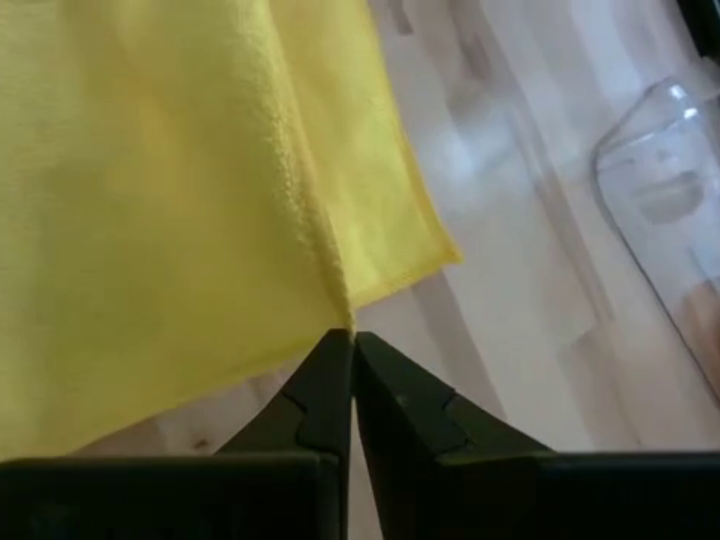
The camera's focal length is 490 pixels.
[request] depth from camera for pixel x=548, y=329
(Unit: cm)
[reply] 24.7
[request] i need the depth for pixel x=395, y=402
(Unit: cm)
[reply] 7.2
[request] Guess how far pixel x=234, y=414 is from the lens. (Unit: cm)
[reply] 15.9
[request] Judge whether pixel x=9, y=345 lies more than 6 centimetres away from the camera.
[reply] Yes.
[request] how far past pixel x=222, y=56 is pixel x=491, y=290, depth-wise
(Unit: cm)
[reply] 6.8
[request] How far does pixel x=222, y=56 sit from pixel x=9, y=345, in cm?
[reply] 11.2
